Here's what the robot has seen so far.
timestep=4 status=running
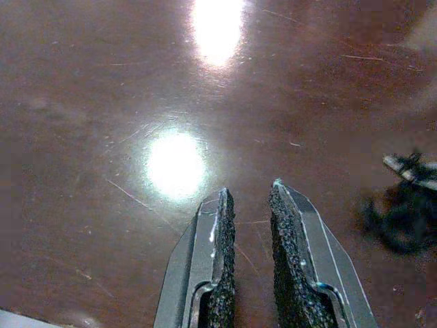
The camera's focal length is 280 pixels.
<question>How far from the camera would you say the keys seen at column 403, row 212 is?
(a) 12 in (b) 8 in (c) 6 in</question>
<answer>c</answer>
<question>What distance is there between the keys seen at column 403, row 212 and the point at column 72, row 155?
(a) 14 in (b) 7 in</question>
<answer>b</answer>
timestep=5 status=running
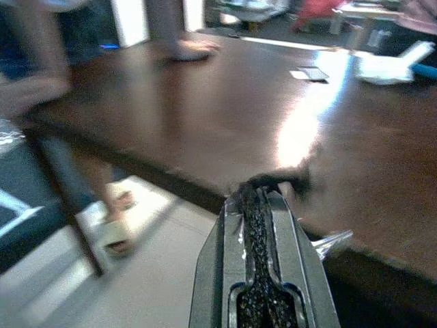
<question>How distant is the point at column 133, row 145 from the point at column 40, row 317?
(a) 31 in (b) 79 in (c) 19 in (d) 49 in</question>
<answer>a</answer>
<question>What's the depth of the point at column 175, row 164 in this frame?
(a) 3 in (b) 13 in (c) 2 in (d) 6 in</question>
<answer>b</answer>
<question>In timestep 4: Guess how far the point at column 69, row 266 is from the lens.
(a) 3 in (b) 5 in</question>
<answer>b</answer>
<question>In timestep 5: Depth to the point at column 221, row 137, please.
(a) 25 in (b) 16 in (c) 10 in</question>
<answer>b</answer>
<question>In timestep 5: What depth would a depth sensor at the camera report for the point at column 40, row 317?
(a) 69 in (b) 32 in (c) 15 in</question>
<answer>b</answer>
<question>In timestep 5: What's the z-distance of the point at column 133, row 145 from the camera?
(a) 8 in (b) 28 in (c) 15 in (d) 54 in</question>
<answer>c</answer>
